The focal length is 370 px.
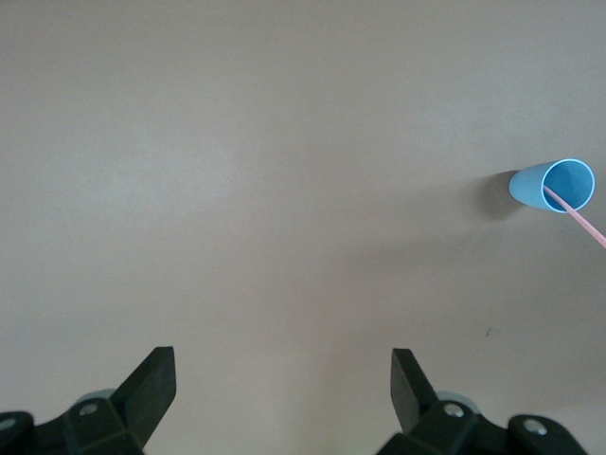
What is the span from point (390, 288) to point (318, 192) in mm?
209

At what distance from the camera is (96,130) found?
595 mm

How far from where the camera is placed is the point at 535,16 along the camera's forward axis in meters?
0.591

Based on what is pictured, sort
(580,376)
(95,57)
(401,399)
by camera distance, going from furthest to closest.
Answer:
(580,376)
(95,57)
(401,399)

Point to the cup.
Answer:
[552,185]

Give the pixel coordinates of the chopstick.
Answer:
(578,216)

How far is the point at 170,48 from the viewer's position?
1.911 feet

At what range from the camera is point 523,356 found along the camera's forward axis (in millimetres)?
666

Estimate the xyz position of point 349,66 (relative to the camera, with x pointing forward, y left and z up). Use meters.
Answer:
(0.593, -0.071, 0.267)

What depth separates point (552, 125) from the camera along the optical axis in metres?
0.614

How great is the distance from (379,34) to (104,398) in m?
0.628

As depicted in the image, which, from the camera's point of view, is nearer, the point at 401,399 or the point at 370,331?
the point at 401,399

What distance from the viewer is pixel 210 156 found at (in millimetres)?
606

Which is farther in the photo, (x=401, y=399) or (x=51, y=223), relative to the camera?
(x=51, y=223)

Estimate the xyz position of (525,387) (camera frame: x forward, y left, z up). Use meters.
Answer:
(0.674, -0.406, -0.288)

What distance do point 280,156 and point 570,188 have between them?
46.0 cm

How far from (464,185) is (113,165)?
1.936ft

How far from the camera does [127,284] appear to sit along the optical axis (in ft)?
2.066

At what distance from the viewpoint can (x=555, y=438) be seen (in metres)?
0.092
